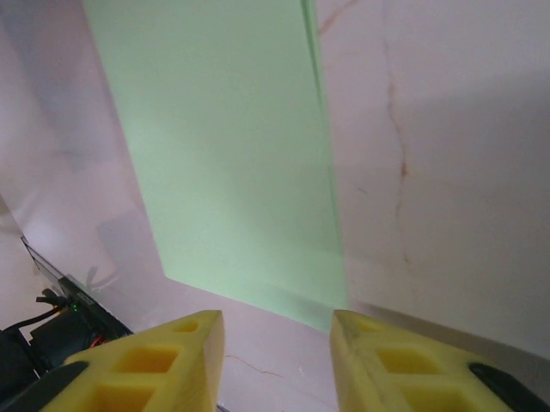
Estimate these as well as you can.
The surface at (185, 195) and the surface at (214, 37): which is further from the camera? The surface at (185, 195)
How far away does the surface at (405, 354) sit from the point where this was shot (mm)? 72 mm
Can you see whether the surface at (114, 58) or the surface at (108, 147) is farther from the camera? The surface at (108, 147)
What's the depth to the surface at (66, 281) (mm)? 474 mm
